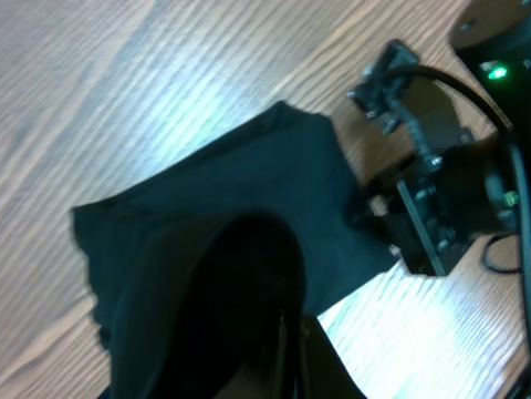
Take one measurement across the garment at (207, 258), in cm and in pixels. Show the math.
Real size: about 24.3 cm
Edges: (94, 317), (356, 182)
Size in the image = sqrt((356 - 94)^2 + (317 - 182)^2) = 295 px
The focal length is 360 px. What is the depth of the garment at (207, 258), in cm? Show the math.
Distance = focal length * real size / size in the image = 360 * 24.3 / 295 = 29.7 cm
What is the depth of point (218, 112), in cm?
30.4
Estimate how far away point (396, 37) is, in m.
0.331
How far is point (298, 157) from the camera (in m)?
0.308
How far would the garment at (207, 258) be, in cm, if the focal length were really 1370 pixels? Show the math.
Distance = focal length * real size / size in the image = 1370 * 24.3 / 295 = 112.9 cm
